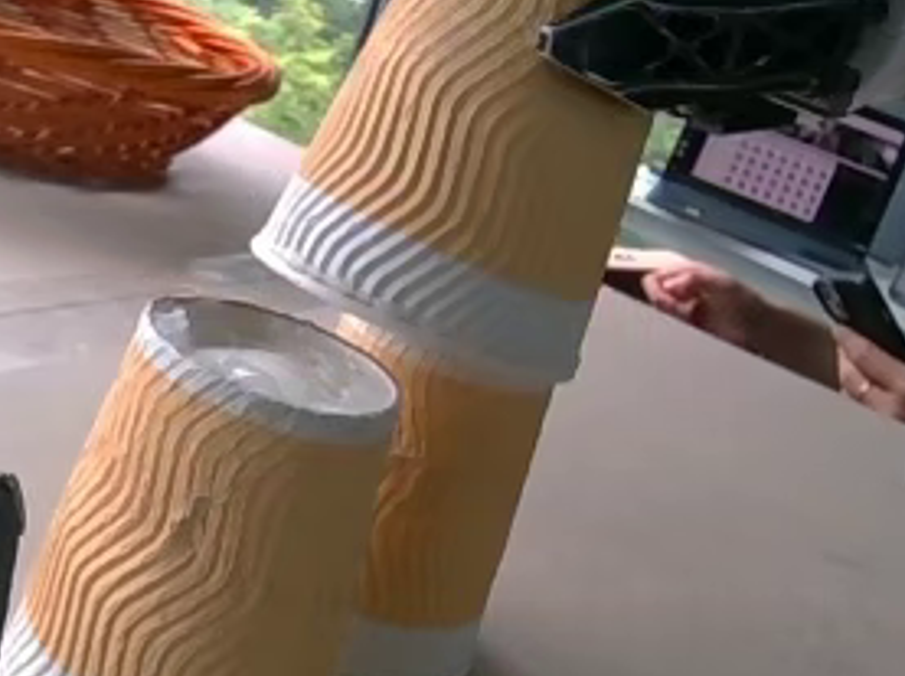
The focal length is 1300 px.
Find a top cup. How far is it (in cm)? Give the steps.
Pixel: (452, 210)
Edges: (364, 51), (624, 194)
Span in pixels = √((624 − 364)² + (194 − 51)²) = 297 px
Actual span ≈ 6.5 cm
Depth = focal length × actual span ÷ span in pixels = 1300 × 6.5 ÷ 297 = 28.5 cm
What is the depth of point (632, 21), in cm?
26.1
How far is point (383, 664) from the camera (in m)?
0.31
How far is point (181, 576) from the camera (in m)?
0.24
